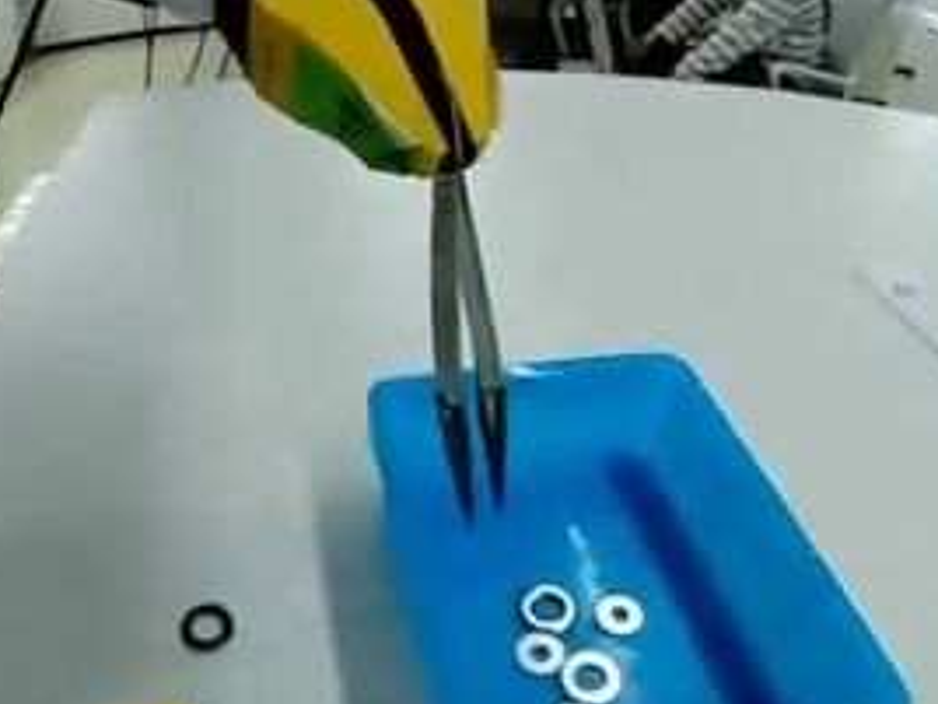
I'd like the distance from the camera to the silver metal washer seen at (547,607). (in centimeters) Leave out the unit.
24.8
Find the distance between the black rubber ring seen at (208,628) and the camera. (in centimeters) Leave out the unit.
22.4
